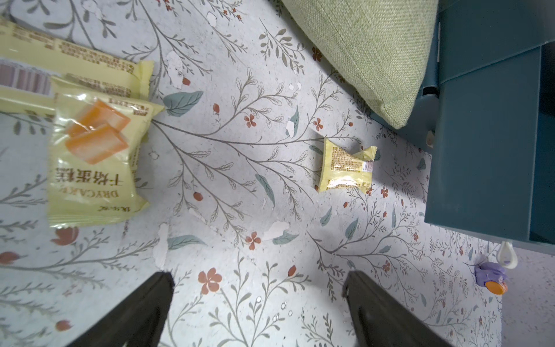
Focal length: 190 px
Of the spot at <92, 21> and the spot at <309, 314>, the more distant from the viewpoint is the spot at <309, 314>.
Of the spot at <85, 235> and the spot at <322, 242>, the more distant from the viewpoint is the spot at <322, 242>.
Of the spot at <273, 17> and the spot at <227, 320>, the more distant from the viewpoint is the spot at <273, 17>.
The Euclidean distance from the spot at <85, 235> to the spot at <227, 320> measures 11.7 cm.
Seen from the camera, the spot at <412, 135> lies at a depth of 28.9 cm.
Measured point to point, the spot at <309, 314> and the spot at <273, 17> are 28.8 cm apart.
